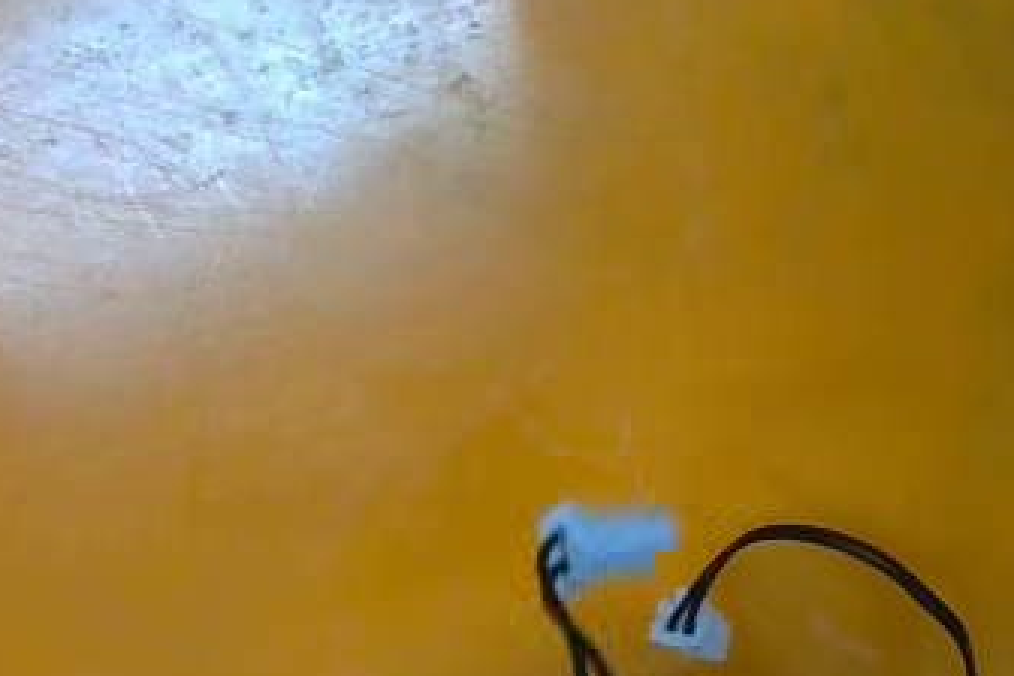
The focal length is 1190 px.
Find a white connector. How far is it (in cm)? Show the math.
Location: (596, 544)
Endpoints: (565, 547), (674, 547)
Size in pixels = 674 - 565 = 109 px
Real size ≈ 1.2 cm
Distance from the camera = focal length · real size / size in pixels = 1190 · 1.2 / 109 = 13.1 cm
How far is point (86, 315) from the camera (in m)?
0.124
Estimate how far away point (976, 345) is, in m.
0.123
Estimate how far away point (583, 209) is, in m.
0.121
